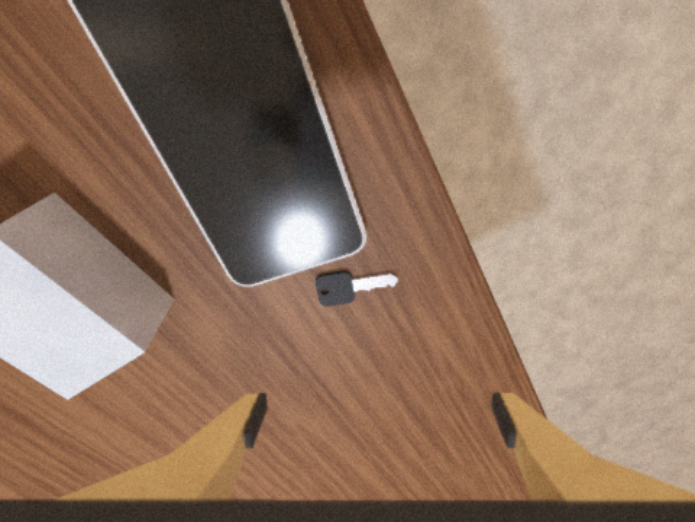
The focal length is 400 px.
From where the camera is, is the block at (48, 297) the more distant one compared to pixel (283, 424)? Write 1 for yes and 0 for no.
0
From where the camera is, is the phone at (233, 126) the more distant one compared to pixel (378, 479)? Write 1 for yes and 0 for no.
0
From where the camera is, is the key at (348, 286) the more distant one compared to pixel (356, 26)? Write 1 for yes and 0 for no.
1
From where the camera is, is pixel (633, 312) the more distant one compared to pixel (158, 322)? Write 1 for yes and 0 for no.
1
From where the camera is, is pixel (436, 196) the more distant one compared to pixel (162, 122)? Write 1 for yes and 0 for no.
1
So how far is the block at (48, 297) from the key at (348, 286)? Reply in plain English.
Just about 12.6 cm.
